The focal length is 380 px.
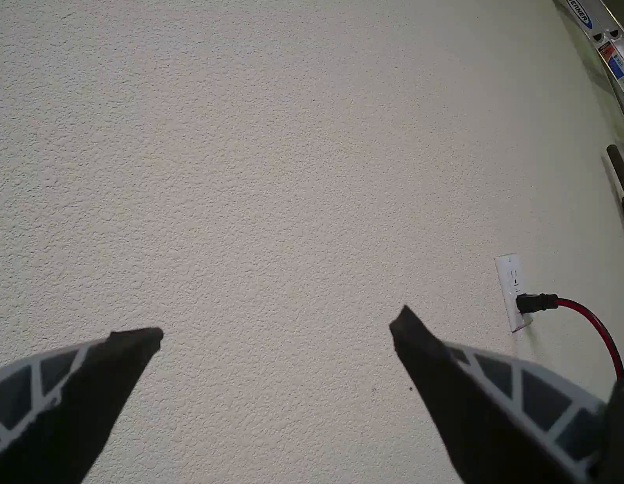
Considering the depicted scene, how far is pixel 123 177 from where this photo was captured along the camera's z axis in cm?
28.7

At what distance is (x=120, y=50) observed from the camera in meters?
0.308

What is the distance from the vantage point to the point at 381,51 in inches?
21.34

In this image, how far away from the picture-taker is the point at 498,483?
0.240 ft

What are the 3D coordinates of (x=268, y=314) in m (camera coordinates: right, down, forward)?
(-0.037, 0.064, 0.335)

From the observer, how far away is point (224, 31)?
0.382 meters

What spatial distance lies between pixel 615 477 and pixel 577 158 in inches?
45.53

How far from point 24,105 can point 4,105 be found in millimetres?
15

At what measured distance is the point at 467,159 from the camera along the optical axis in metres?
0.604

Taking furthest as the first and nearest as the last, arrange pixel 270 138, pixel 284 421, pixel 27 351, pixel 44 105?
1. pixel 270 138
2. pixel 284 421
3. pixel 44 105
4. pixel 27 351

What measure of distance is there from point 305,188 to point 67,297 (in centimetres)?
24.3

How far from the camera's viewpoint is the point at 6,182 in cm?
23.4

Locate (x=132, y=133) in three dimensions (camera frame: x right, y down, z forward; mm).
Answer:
(-149, -91, 299)

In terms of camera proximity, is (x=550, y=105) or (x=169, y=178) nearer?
(x=169, y=178)

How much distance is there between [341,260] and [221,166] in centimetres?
15.6

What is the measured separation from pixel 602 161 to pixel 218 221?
4.342 ft

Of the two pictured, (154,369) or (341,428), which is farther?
(341,428)

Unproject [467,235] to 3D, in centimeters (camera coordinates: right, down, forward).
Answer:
(22.3, -0.9, 55.0)

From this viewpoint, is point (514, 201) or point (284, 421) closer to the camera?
point (284, 421)

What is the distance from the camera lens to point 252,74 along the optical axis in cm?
39.0

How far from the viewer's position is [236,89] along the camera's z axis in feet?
1.225

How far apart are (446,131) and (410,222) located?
0.652 ft

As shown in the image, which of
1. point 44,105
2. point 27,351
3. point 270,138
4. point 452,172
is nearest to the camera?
point 27,351
